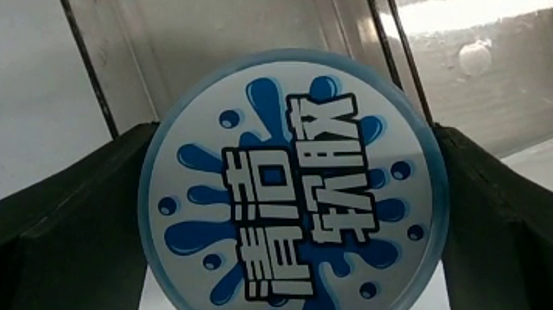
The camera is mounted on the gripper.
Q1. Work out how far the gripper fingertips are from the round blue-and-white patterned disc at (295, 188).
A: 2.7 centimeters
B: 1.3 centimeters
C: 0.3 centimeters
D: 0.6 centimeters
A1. A

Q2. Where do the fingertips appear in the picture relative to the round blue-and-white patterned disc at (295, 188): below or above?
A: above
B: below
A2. A

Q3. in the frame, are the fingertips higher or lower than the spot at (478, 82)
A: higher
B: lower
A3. B

